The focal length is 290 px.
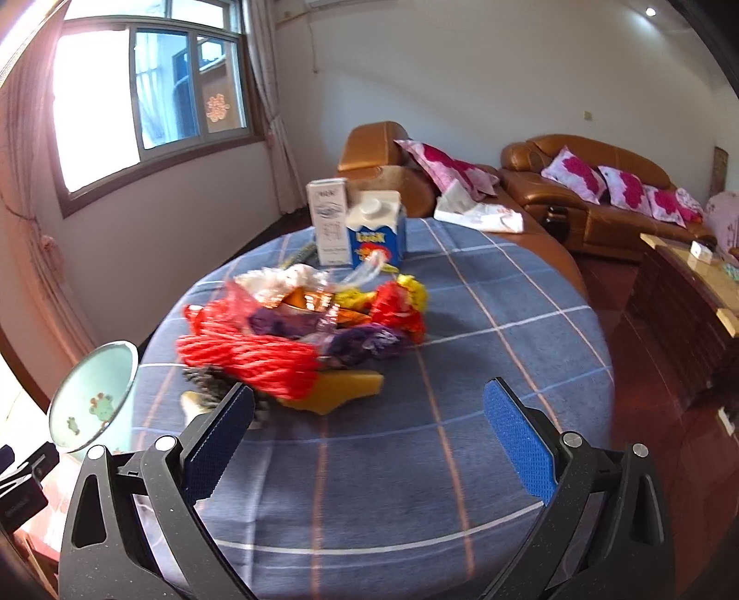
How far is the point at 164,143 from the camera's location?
1195 mm

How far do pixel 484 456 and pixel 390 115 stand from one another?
267.4 cm

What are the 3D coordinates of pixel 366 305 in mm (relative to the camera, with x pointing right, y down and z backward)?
(1, 3, -306)

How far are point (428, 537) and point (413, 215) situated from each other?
119.0 cm

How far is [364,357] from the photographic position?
23.4 cm

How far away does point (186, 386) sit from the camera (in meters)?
0.25

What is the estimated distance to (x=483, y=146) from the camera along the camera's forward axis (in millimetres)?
2155

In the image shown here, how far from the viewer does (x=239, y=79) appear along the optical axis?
1672mm

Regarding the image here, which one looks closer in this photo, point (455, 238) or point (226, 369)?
point (226, 369)

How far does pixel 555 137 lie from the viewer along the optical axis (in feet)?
5.71

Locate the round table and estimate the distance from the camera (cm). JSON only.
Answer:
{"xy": [485, 323], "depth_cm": 29.1}

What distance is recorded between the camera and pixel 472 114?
79.17 inches

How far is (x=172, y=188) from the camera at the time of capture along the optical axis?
1258 millimetres

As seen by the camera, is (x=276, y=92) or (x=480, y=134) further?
(x=480, y=134)

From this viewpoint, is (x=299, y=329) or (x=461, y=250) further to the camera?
(x=461, y=250)

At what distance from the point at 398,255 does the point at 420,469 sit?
29.2cm

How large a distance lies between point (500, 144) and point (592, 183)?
954mm

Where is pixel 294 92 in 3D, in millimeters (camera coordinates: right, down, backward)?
(-662, -1970, -2080)
